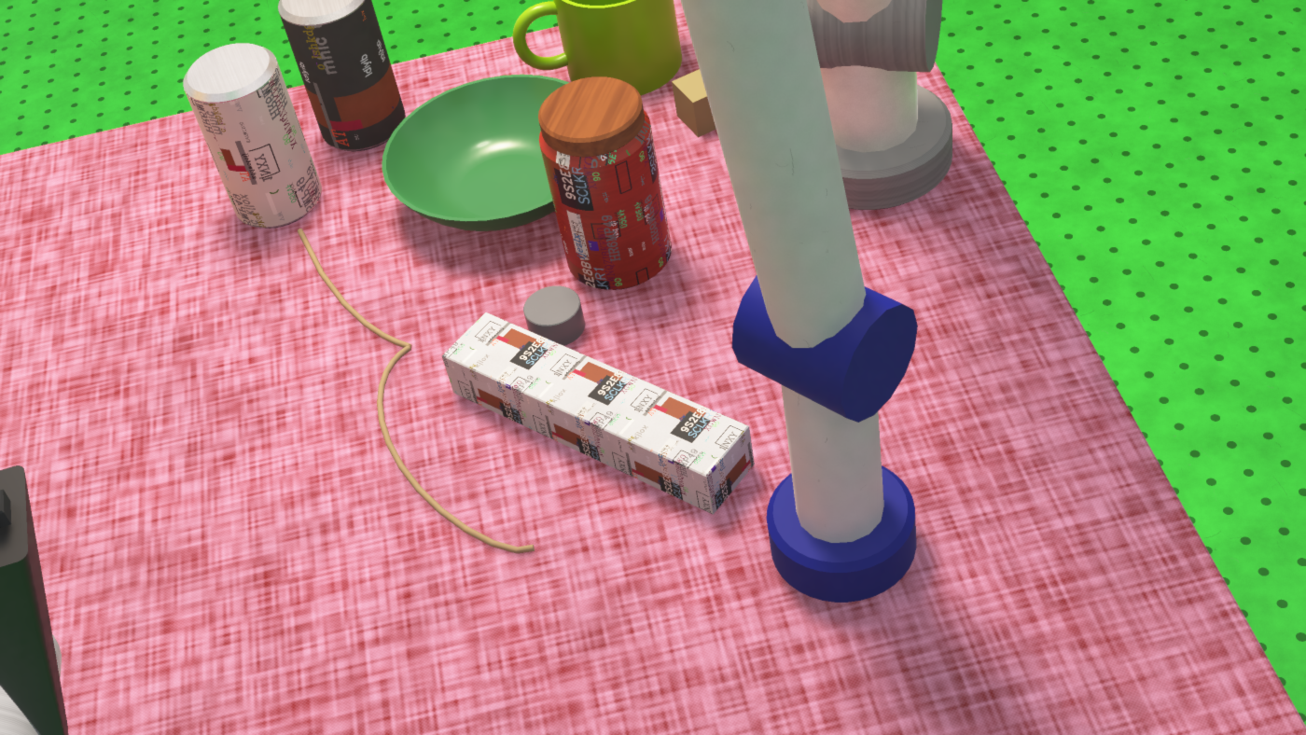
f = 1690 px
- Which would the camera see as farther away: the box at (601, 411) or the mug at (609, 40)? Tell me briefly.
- I'd go with the mug.
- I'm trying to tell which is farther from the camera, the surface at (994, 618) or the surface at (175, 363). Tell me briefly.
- Looks like the surface at (175, 363).
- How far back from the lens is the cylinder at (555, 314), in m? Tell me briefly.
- Somewhere near 1.097 meters.
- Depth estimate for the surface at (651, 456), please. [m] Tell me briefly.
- Depth: 0.988 meters.
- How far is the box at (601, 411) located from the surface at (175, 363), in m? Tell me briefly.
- It comes to 0.323 meters.
